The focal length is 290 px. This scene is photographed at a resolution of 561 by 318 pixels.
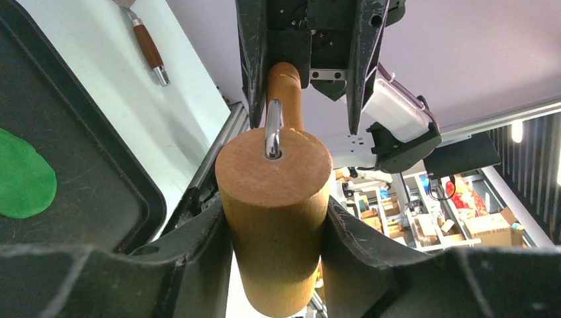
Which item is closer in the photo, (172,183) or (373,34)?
(373,34)

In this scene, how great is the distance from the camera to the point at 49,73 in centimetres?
35.3

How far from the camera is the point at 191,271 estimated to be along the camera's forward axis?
67mm

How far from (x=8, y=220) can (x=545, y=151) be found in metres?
4.46

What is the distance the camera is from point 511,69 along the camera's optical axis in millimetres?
743

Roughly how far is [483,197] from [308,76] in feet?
16.40

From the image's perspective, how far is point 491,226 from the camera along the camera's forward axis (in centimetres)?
392.0

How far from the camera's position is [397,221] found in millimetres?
4354

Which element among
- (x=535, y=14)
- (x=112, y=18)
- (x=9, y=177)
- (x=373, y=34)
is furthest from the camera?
(x=535, y=14)

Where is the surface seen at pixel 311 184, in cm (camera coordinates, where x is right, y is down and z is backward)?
(0.9, 0.8, -8.9)

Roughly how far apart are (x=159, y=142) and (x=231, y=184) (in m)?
0.46

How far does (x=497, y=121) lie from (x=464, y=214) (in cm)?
402.7

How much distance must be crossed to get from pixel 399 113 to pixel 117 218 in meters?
0.44

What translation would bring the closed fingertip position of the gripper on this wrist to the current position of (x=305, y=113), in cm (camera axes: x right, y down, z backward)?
(7.1, -15.6, -70.4)

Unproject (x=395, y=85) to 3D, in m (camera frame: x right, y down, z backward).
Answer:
(0.169, -0.111, -0.423)

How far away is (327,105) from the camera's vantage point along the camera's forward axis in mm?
834

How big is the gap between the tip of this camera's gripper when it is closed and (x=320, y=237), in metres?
0.04

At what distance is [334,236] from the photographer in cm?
9.7

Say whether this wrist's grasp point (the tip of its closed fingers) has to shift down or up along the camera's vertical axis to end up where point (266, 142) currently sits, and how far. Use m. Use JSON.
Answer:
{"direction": "up", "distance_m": 0.024}

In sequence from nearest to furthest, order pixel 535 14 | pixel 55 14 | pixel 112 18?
pixel 55 14, pixel 112 18, pixel 535 14

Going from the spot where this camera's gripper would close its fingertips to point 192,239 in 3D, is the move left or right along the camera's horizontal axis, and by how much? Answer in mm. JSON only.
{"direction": "left", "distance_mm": 23}

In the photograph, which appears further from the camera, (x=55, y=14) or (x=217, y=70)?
(x=217, y=70)

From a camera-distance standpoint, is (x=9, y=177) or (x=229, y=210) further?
(x=9, y=177)

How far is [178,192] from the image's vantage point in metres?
0.52

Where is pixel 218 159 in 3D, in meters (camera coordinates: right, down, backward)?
(-0.022, 0.000, -0.097)

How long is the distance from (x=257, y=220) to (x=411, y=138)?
0.45 m

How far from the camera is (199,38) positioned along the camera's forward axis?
2.461 feet
